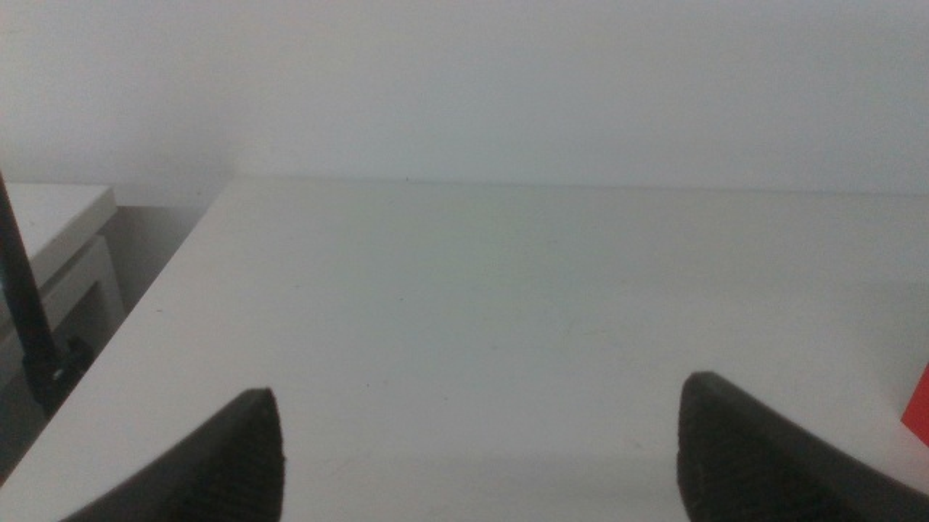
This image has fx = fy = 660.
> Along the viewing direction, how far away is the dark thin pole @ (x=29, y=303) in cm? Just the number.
39.7
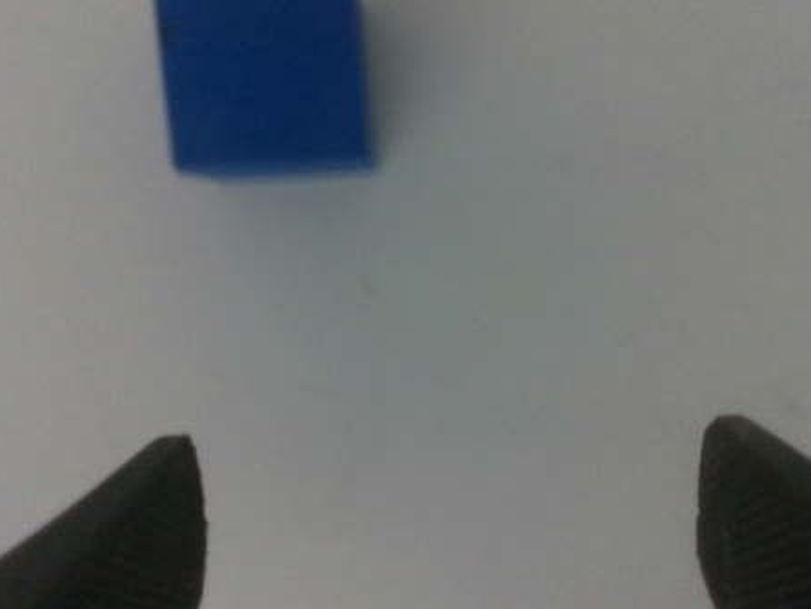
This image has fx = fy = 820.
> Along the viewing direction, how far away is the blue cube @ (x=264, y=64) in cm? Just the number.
20.4
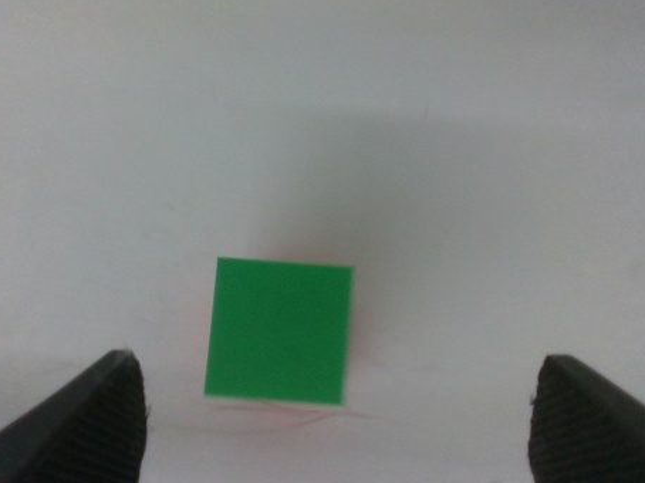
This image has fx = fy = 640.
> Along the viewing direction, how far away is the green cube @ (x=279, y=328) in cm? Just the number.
23.8
